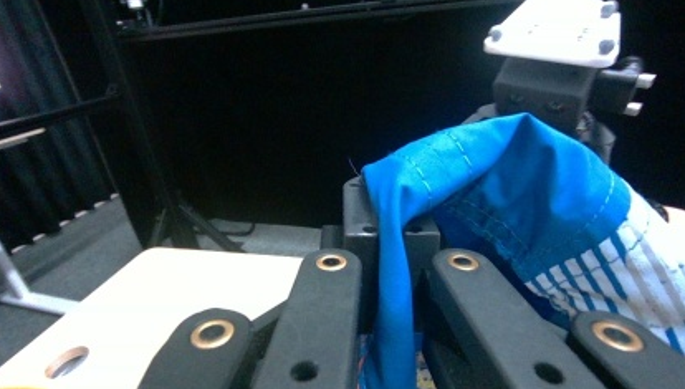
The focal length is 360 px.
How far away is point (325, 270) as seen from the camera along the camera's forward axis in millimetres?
69

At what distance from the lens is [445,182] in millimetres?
85

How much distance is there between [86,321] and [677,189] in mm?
1517

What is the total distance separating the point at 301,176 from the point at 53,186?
152.1 cm

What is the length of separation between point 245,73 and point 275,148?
0.324m

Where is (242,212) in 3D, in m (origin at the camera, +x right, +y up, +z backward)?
(-0.495, -0.090, -1.772)

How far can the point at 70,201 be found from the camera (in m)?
2.109

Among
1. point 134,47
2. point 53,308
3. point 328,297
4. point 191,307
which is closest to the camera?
point 328,297

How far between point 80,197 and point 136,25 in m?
1.364

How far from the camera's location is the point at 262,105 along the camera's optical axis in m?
1.474

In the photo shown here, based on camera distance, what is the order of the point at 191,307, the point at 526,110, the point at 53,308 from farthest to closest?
1. the point at 53,308
2. the point at 191,307
3. the point at 526,110

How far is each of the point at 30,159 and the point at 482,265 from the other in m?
2.492

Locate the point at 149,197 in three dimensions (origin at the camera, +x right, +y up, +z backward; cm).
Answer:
(-82.6, -1.4, -152.6)

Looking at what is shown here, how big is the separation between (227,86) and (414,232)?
1547mm

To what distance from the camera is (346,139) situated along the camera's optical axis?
144.1 centimetres

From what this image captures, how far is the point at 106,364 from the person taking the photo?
44.5 centimetres

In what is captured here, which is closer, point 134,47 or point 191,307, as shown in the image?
point 191,307

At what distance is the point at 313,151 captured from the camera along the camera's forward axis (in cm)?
151.1

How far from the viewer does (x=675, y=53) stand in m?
0.943

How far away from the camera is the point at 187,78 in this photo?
4.930ft

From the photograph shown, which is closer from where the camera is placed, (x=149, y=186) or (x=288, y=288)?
(x=288, y=288)

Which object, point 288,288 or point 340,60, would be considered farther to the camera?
point 340,60

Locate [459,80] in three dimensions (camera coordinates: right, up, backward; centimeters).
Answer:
(39.7, 38.8, -121.5)
